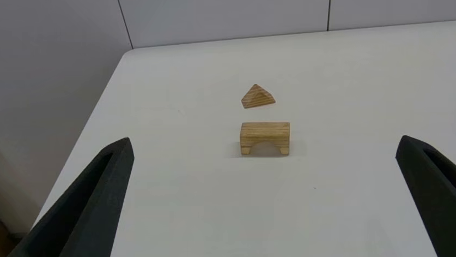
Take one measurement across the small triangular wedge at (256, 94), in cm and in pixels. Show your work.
True span: about 4.2 cm
Endpoints: (241, 98), (269, 92)
Apparent span = sqrt((269 - 241)^2 + (98 - 92)^2) = 29 px
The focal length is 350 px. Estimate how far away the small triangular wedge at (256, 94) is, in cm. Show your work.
Depth = focal length * true span / apparent span = 350 * 4.2 / 29 = 50.7 cm
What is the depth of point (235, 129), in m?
0.485
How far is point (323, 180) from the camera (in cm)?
39.9
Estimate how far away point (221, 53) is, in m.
0.672
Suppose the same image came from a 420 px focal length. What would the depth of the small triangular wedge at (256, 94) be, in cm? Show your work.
Depth = focal length * true span / apparent span = 420 * 4.2 / 29 = 60.8 cm
